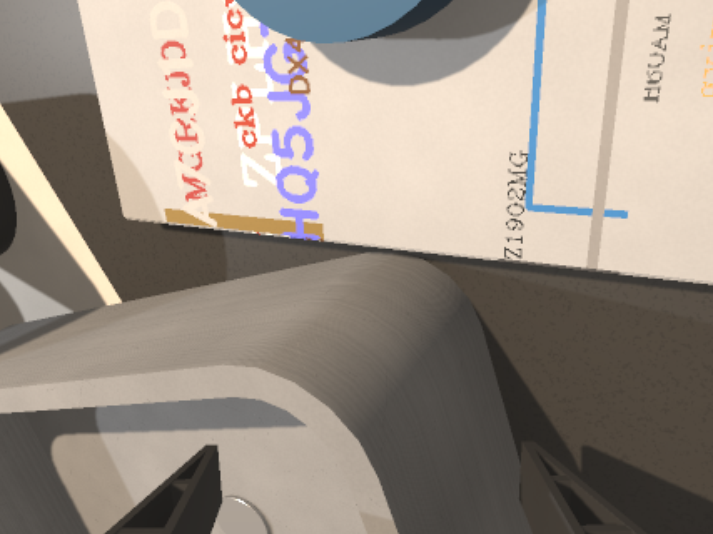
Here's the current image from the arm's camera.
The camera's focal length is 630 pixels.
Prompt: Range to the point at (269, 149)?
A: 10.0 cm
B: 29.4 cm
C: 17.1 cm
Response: C

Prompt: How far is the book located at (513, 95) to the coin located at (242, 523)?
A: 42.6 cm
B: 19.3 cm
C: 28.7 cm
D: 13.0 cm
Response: B

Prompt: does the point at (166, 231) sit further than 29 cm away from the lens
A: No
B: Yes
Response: A

